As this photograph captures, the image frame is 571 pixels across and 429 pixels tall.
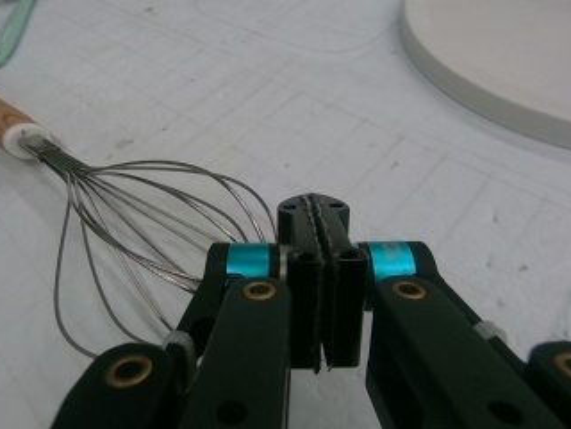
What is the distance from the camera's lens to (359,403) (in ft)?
0.358

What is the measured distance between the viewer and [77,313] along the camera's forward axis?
0.133m

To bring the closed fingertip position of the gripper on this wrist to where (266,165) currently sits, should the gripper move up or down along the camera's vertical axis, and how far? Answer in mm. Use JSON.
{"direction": "up", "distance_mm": 27}

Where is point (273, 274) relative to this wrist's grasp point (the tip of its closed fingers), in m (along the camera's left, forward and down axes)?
(0.007, -0.029, 0.007)

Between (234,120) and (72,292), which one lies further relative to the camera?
(234,120)

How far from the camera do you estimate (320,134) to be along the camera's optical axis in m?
0.177

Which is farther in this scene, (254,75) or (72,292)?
(254,75)

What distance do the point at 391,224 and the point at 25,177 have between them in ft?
0.550

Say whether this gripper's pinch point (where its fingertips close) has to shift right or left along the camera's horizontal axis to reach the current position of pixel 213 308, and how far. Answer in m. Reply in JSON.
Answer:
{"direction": "left", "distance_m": 0.018}

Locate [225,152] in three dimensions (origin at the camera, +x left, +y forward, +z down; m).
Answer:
(0.027, 0.175, -0.028)

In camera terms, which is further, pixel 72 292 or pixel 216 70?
pixel 216 70

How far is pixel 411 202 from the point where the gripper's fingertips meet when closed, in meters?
0.057

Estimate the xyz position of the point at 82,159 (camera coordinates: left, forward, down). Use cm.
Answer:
(9.8, 18.2, -2.6)

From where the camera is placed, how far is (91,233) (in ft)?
0.507

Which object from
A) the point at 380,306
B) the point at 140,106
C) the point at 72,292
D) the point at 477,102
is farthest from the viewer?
the point at 140,106

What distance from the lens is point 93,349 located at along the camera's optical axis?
0.125m

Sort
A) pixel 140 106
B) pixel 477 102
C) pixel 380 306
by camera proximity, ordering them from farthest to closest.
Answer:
pixel 140 106 → pixel 477 102 → pixel 380 306

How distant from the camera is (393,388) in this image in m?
0.069

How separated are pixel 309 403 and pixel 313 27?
8.22 inches

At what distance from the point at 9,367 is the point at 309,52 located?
0.656 ft

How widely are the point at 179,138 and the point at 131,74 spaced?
0.240ft

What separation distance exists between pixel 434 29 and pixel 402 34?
2.1 centimetres

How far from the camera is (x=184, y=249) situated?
146 mm

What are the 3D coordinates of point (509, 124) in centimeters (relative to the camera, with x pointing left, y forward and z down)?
(-9.4, 16.6, -3.8)

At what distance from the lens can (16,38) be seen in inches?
10.32

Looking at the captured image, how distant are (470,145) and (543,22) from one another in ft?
0.285

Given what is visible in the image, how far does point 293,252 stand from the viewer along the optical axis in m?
0.081
